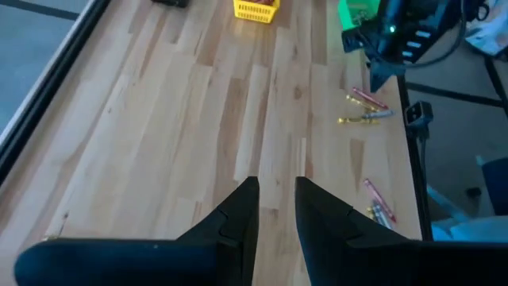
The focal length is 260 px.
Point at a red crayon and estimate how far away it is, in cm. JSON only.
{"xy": [367, 183], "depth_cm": 49.9}
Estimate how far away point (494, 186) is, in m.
1.49
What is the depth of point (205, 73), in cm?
55.8
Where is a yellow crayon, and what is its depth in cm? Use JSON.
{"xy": [350, 98], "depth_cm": 58.6}
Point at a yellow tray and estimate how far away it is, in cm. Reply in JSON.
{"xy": [256, 12], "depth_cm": 61.8}
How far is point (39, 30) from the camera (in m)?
1.58
